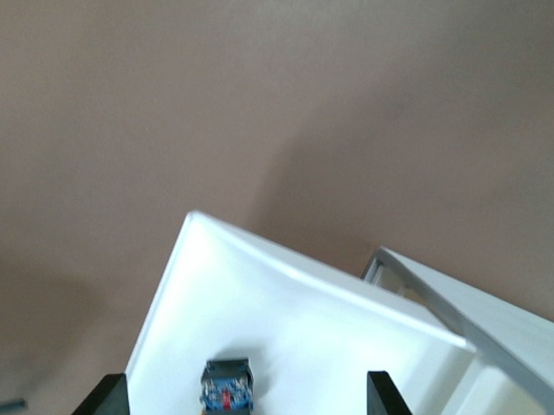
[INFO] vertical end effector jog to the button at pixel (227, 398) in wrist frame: 7.2 cm down
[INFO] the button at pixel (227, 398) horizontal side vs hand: Left
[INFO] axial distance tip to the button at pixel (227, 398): 11.5 cm
